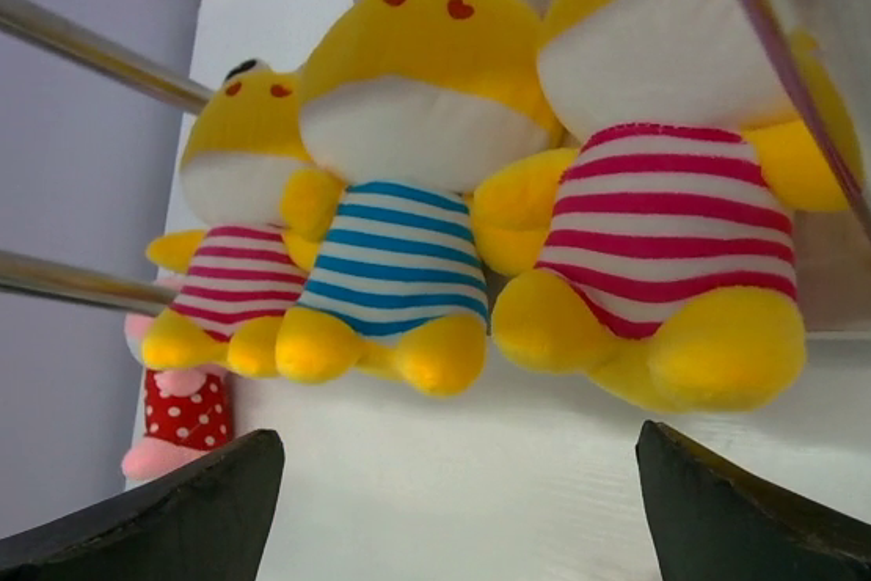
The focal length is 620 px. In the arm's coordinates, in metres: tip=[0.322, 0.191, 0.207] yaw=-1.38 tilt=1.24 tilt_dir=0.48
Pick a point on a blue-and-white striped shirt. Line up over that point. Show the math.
Blue-and-white striped shirt: pixel (399, 264)
Spot straight below the gripper: (727, 477)
Gap right in the picture: about -0.078 m
Gap up in the picture: about 0.084 m
Picture right, in the arm's axes = (cos(yaw), sin(yaw)) = (cos(-1.38), sin(-1.38)) = (0.190, -0.982)
Picture up, in the arm's axes = (-sin(yaw), cos(yaw)) = (0.982, 0.190)
Move = gap right * picture right + gap up * picture up = -0.078 * (0.190, -0.982) + 0.084 * (0.982, 0.190) = (0.068, 0.093) m
Goal = tip + move = (0.322, 0.191) + (0.068, 0.093) = (0.390, 0.284) m
Length of the move = sqrt(0.068^2 + 0.093^2) = 0.115 m
Lined up before moving (within 0.02 m)? 0.115 >= 0.02, so no
